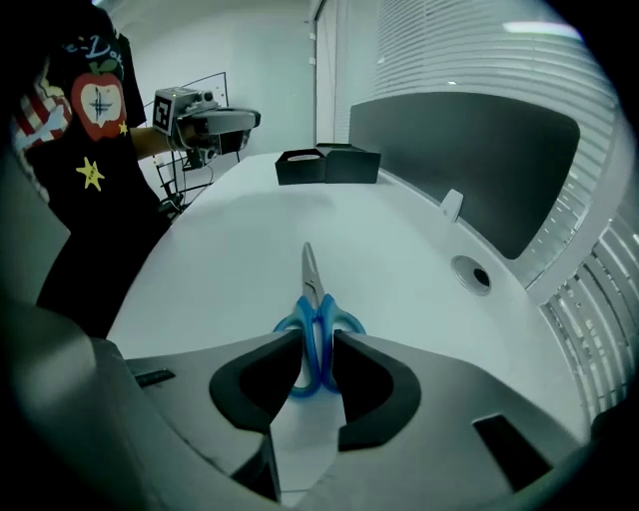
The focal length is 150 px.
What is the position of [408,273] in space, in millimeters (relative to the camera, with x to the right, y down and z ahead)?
(103, 23, 157)

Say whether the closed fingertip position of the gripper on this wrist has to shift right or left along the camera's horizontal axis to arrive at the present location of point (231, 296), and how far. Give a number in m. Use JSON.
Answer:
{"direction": "left", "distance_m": 0.082}

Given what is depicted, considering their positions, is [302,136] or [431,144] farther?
[302,136]

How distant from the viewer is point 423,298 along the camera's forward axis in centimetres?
13.4

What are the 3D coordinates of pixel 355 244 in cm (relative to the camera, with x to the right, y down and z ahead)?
(4.8, -1.3, 19.3)

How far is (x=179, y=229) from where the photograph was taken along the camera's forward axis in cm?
23.1

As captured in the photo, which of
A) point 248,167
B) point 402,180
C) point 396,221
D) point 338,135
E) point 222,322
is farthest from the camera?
point 338,135

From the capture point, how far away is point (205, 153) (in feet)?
0.655

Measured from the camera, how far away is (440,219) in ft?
0.806

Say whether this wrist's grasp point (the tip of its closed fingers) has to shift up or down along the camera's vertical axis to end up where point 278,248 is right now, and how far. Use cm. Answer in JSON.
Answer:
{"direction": "up", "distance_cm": 6.1}

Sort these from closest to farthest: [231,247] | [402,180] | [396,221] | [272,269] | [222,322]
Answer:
1. [222,322]
2. [272,269]
3. [231,247]
4. [396,221]
5. [402,180]

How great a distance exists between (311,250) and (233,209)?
20.3 cm

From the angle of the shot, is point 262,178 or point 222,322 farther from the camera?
point 262,178

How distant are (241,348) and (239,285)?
97 mm

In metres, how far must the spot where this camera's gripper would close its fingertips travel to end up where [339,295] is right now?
0.045

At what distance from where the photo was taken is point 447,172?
23.1cm

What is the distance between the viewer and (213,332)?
0.363 feet

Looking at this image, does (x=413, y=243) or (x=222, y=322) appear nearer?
(x=222, y=322)

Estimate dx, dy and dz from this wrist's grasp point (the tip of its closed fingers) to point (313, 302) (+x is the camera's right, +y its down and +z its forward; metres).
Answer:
(0.001, -0.007, 0.033)

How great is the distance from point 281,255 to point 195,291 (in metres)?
0.109

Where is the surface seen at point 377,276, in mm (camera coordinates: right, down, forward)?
(64, 25, 155)

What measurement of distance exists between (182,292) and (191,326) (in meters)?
0.050

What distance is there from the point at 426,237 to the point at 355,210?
5.00 inches

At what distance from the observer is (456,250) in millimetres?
183

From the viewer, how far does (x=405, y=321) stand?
11.9 centimetres

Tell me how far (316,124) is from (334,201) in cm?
184.5

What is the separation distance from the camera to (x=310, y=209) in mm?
261
